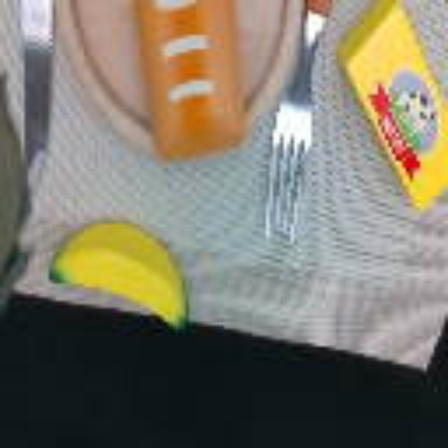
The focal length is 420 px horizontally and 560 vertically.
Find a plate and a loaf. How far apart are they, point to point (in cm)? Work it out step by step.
Plate: at (110, 103), depth ~ 23.5 cm
Loaf: at (183, 68), depth ~ 20.1 cm
Gap across the image ~ 4.4 cm
Depth gap = 23.5 - 20.1 = 3.4 cm
Distance = sqrt(gap across the image**2 + depth gap**2) = sqrt(4.4**2 + 3.4**2) = 5.6 cm
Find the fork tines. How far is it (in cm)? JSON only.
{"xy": [285, 180], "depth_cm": 25.7}
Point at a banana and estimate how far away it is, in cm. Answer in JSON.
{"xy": [124, 271], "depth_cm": 25.6}
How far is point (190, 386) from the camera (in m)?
0.311
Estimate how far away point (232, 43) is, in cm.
20.7
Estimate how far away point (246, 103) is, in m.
0.229
